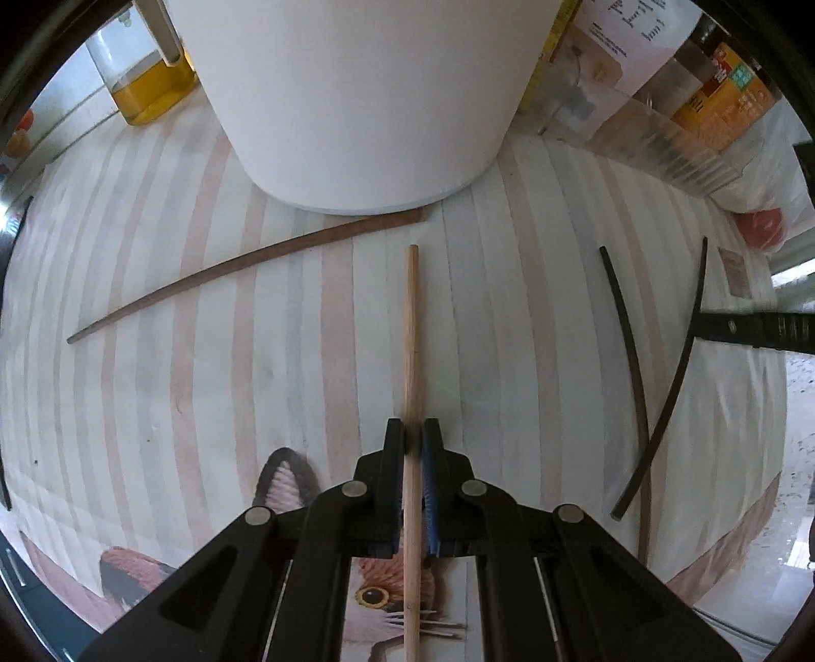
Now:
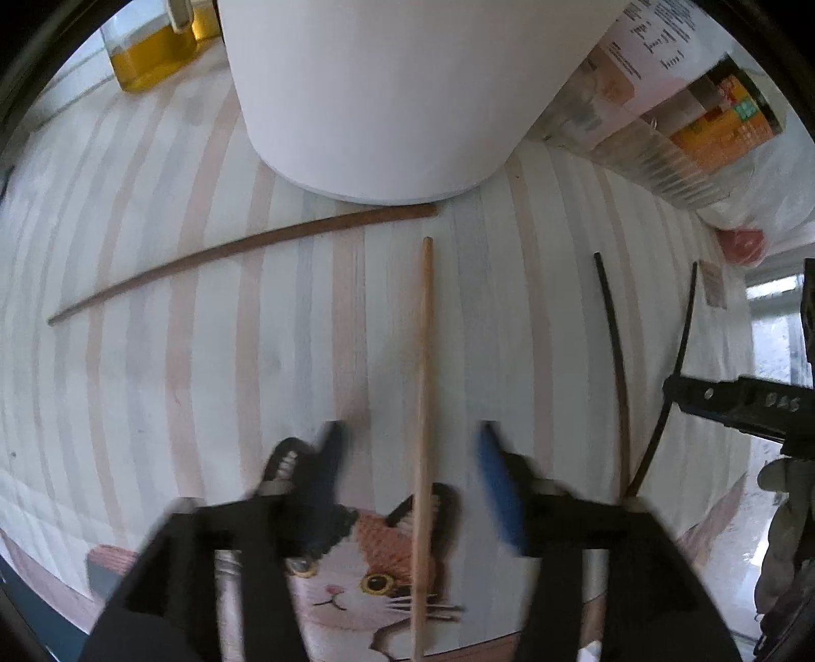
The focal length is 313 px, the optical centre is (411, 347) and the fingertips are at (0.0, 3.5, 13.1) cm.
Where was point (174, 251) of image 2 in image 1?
[178, 272]
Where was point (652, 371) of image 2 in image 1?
[671, 371]
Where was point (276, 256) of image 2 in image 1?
[268, 272]
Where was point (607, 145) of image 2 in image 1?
[606, 132]
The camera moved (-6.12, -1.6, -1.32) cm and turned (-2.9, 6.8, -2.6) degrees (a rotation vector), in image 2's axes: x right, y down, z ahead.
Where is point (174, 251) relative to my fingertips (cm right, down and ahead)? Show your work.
Same point in image 1: (178, 272)
Lens distortion: too large to triangulate
Depth ≈ 12.3 cm
Right of the camera ≈ -12.3 cm
Down from the camera ≈ -5.0 cm
From the fingertips = (right, down, depth) - fingertips = (-12.3, -5.0, 12.3) - (0.0, 3.5, 13.1) = (-12.3, -8.5, -0.8) cm
Is that point where the fingertips would close? no
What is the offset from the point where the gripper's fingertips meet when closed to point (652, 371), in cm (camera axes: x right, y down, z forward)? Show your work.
Same point in image 1: (671, 371)
Lens distortion: too large to triangulate
Depth ≈ 18.7 cm
Right of the camera ≈ 18.4 cm
Down from the camera ≈ 1.8 cm
From the fingertips = (right, down, depth) - fingertips = (18.4, 1.8, 18.7) - (0.0, 3.5, 13.1) = (18.4, -1.7, 5.6) cm
Is that point where the fingertips would close? no
